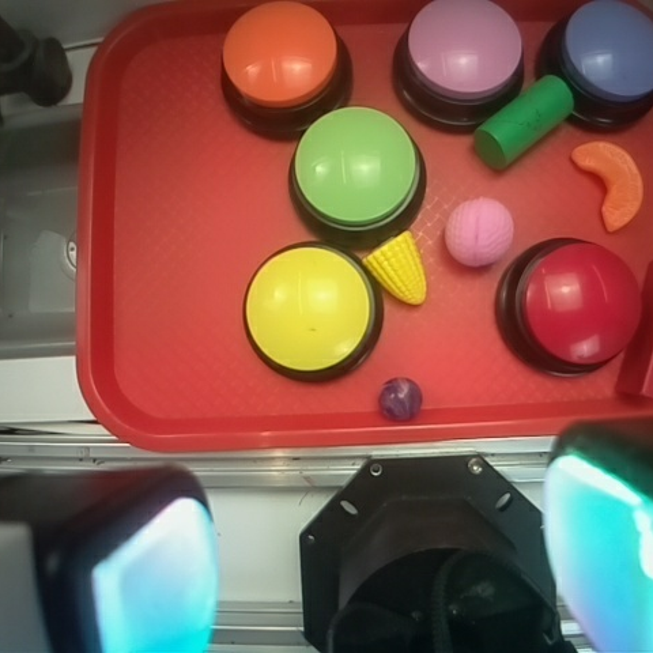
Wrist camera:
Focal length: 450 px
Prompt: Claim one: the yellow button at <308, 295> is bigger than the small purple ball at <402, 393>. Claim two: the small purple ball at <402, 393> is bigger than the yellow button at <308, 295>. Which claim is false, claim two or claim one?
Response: claim two

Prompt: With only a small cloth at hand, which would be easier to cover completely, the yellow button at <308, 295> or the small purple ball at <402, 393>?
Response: the small purple ball

